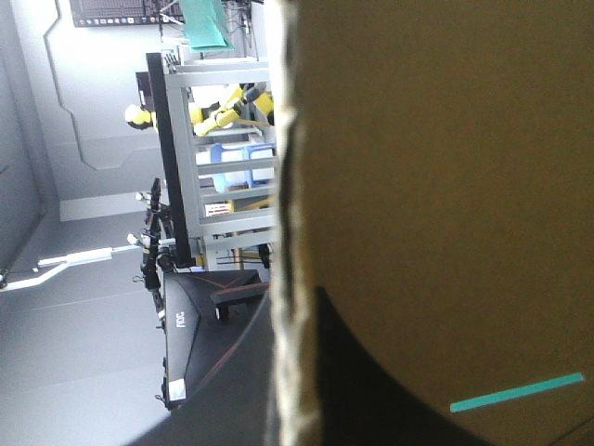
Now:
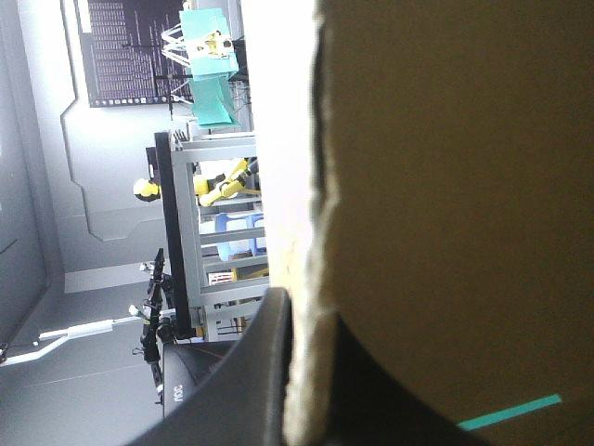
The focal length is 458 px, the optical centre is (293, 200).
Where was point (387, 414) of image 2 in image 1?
on the gripper
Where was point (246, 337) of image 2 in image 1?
on the gripper
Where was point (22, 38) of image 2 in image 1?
out of view
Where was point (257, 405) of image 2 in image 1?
on the gripper
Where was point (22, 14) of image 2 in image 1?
out of view
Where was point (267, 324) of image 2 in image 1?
on the gripper
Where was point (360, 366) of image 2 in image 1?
on the gripper
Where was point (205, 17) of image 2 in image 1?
out of view
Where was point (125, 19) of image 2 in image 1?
out of view
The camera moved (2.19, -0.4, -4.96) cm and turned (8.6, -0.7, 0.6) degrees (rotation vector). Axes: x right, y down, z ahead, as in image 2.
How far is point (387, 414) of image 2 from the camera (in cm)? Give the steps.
In image 1: it moves with the camera, so can't triangulate
Depth by eye: about 6.5 cm
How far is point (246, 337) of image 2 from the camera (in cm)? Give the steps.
In image 1: it moves with the camera, so can't triangulate
Depth by eye: about 9.0 cm
